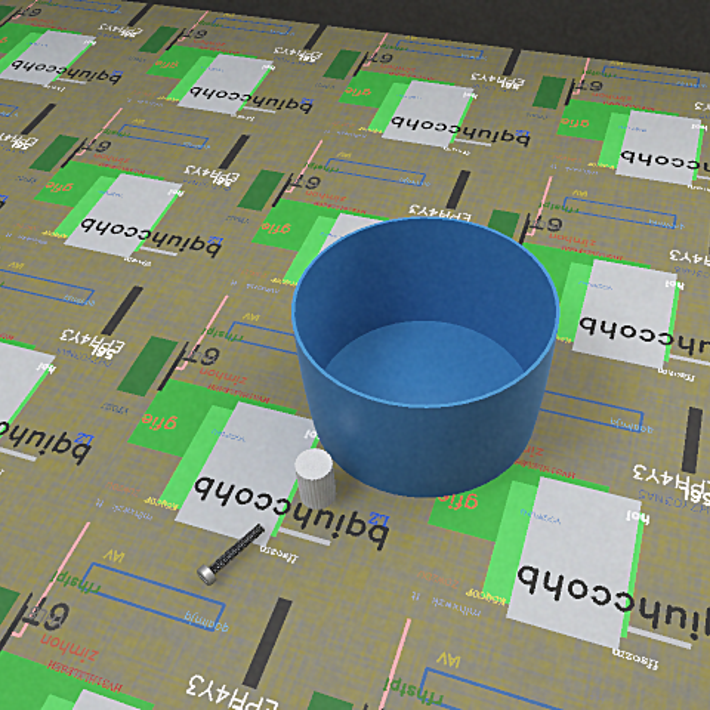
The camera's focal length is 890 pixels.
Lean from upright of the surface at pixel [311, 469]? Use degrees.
90
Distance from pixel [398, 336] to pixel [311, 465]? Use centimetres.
14
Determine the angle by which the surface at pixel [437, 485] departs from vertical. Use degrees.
4
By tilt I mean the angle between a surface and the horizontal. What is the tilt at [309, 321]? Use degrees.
88
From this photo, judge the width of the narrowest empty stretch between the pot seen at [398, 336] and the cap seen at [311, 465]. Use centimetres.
1
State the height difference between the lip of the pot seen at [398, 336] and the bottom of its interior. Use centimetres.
9
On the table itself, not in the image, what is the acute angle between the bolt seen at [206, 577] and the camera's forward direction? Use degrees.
48
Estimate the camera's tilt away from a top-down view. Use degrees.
42
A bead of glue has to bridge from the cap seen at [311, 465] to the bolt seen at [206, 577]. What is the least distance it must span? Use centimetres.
3
